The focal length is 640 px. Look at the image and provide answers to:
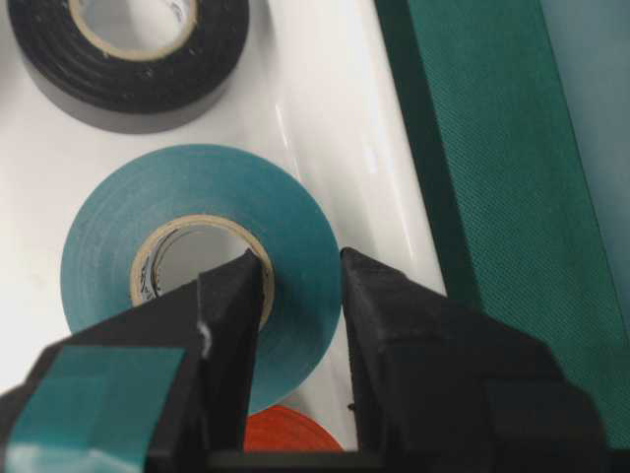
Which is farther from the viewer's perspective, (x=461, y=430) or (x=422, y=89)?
(x=422, y=89)

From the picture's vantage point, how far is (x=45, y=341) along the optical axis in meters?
0.187

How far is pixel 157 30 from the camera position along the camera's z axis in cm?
21.0

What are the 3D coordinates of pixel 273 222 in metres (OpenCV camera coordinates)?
(-0.009, -0.006, 0.160)

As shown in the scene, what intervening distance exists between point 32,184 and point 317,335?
100 millimetres

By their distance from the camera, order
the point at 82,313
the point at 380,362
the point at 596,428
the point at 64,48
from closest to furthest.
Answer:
the point at 596,428, the point at 380,362, the point at 82,313, the point at 64,48

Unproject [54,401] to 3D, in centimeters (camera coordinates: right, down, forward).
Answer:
(-3.1, 1.9, 7.7)

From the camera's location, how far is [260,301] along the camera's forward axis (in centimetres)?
15.0

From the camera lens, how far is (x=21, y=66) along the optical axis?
0.198 meters

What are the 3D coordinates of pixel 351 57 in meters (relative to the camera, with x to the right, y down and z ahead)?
(0.012, -0.057, 0.193)

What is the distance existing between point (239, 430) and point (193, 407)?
49 mm

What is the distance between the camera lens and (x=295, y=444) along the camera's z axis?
0.183 m

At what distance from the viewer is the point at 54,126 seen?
7.76 inches

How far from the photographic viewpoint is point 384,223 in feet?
0.627

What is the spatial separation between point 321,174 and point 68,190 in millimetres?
79

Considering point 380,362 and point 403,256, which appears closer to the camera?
point 380,362

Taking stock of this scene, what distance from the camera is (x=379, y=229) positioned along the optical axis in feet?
0.632

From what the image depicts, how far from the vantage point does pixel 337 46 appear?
19.7 cm

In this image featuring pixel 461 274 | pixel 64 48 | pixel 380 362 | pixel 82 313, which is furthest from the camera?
pixel 461 274

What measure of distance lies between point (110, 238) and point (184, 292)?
53mm

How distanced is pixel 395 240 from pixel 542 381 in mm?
110
